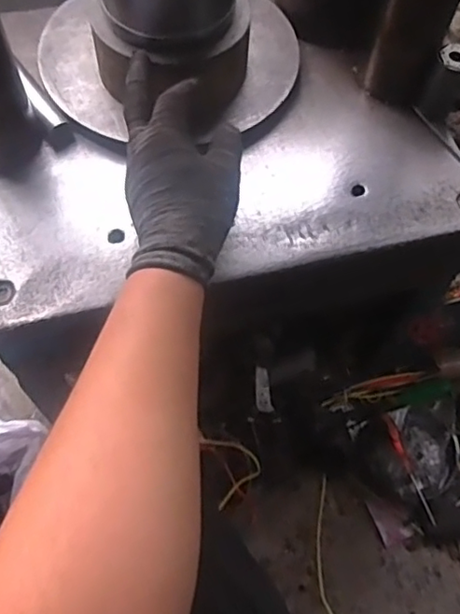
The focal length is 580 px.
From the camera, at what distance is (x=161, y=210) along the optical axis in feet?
1.369

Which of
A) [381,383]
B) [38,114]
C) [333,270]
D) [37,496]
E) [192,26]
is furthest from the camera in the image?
[381,383]

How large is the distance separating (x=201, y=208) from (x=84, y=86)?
0.231 metres

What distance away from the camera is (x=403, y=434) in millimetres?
847

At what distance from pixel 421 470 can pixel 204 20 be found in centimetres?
64.2

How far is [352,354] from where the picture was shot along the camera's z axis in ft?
2.793

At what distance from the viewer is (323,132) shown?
0.560 metres

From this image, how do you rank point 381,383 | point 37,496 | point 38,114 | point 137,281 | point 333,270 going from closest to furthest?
point 37,496
point 137,281
point 38,114
point 333,270
point 381,383

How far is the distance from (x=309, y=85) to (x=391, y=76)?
0.271 feet

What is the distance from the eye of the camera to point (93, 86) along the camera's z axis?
1.789ft

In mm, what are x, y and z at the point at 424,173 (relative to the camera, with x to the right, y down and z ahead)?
(188, -130, 546)

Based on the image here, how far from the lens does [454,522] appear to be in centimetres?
83.8

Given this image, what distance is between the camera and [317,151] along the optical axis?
21.66 inches

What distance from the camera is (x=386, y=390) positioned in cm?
88.8

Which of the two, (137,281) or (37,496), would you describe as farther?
(137,281)

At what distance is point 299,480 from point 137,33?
623 millimetres

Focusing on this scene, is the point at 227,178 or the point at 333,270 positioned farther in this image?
the point at 333,270

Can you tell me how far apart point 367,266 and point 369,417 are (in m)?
0.256

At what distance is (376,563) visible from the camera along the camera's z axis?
81.6cm

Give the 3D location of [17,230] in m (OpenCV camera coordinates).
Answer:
(-0.182, -0.067, 0.499)

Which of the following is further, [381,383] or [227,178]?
[381,383]

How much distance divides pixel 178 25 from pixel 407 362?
1.991 ft

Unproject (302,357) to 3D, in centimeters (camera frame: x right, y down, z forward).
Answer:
(10.2, 6.6, 82.9)
